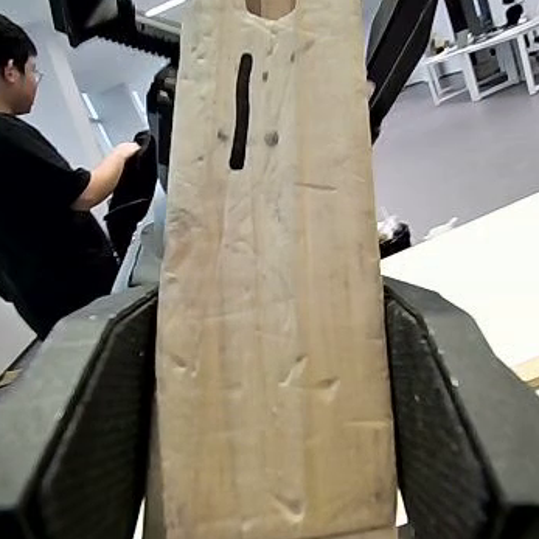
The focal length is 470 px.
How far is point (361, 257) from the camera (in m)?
0.078
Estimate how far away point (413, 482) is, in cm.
6.8
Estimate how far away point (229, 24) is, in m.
0.088
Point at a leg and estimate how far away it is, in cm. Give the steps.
Location: (280, 261)
Opposite edges: (165, 243), (378, 243)
Apparent size = 378 - 165 = 213 px
True size ~ 3.6 cm
Depth = focal length * true size / apparent size = 470 * 3.6 / 213 = 7.9 cm
